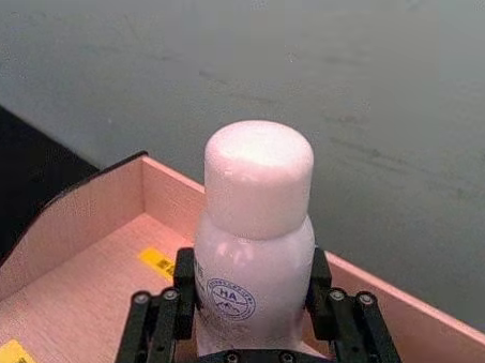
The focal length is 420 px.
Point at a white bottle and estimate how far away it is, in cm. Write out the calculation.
Location: (253, 247)
Edge pixels: (196, 238), (313, 237)
Apparent size = √((313 − 196)² + (238 − 237)²) = 117 px
Real size ≈ 3.8 cm
Distance from the camera = focal length × real size ÷ apparent size = 420 × 3.8 ÷ 117 = 13.6 cm
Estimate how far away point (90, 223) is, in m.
0.306
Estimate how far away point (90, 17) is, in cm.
45.5
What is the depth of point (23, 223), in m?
0.456
